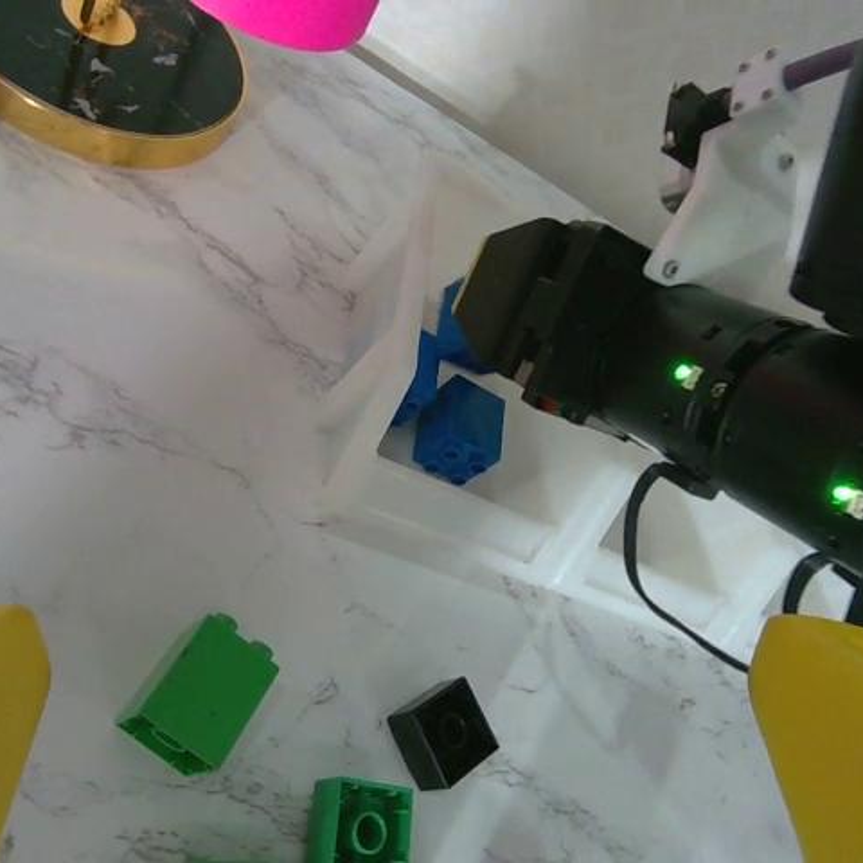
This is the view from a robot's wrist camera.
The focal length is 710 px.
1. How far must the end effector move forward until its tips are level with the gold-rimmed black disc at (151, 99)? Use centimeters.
around 31 centimeters
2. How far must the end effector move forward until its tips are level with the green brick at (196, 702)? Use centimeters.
around 8 centimeters
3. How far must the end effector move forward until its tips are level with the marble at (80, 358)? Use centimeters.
around 19 centimeters
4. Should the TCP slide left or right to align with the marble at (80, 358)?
left
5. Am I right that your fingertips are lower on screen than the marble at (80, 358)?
yes
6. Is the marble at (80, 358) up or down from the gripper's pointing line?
down
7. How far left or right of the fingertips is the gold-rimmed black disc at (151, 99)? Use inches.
left: 5 inches
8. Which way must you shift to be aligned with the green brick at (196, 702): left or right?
left
